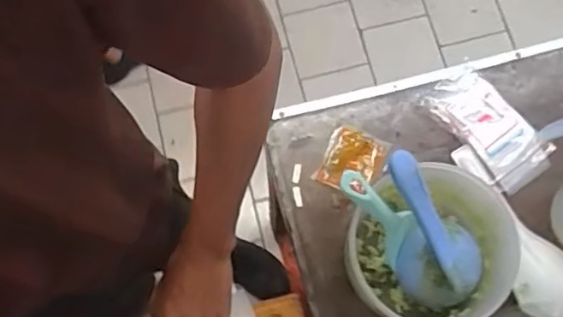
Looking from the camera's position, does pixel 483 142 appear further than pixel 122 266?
Yes

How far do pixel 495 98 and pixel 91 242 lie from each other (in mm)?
519

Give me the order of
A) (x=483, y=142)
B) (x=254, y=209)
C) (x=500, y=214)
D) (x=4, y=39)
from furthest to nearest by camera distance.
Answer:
(x=254, y=209) → (x=483, y=142) → (x=500, y=214) → (x=4, y=39)

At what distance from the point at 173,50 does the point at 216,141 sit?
21.9 cm

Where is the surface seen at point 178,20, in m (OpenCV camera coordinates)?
(-0.049, -0.066, 0.274)

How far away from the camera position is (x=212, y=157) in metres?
0.54

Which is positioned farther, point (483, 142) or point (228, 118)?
point (483, 142)

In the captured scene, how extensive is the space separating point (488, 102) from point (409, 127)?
10.2 cm

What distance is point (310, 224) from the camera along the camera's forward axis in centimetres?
70.8

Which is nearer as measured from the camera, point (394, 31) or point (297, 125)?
point (297, 125)

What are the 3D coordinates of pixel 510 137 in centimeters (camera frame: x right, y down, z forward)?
(28.3, -2.6, 71.2)

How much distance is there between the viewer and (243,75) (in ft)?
1.10

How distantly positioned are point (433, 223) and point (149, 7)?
401 millimetres

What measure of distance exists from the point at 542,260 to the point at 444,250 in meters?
0.17

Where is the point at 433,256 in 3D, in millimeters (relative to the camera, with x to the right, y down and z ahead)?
(158, 102, 600)

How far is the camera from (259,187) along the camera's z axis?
1497 mm

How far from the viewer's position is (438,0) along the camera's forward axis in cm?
162.8

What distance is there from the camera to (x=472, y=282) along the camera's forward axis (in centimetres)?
60.8

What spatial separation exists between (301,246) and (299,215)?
4.1 centimetres

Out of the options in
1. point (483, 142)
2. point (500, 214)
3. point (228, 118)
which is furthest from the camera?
point (483, 142)

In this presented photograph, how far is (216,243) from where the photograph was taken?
0.59 m

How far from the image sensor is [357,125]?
746 mm

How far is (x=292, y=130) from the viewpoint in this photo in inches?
28.96
